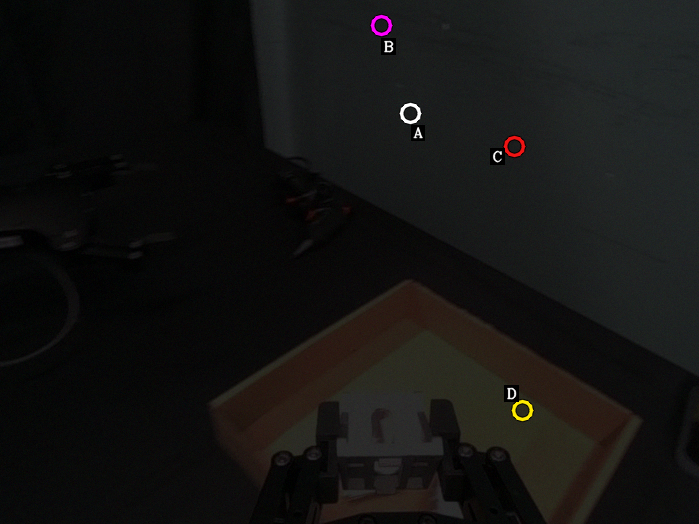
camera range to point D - 348mm
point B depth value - 830mm
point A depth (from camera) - 853mm
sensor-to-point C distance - 723mm
